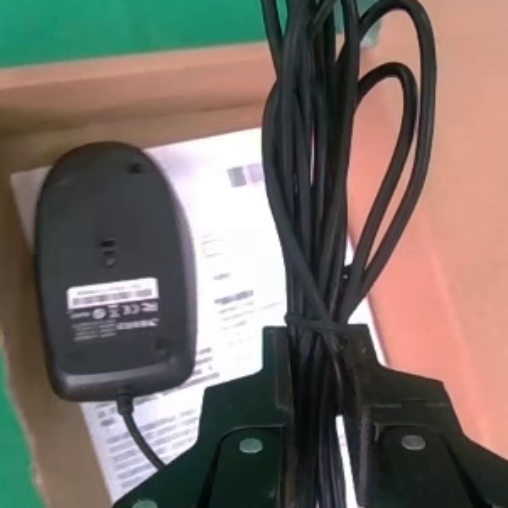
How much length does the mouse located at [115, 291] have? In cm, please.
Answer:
9.4
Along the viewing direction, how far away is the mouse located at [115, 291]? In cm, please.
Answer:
27.1
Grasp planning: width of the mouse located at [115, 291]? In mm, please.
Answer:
57
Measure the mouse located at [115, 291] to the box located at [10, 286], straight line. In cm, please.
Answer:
5.0
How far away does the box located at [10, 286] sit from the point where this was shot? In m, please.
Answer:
0.291
